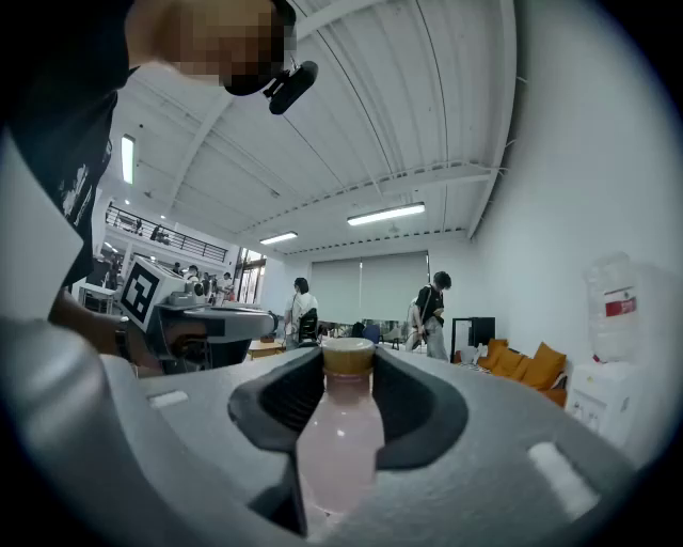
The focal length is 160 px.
1. Estimate the camera's range to point (291,229).
4.02 m
2. If I'm looking through this camera, how far away is point (200,237)?
5.15 m
3. From where the camera stands, is point (370,298) or point (288,204) closer?
Point (288,204)
4. the depth at point (388,252)?
4.28 m
5. Checking: how far is point (413,237) from my camera right now?
3.98 m
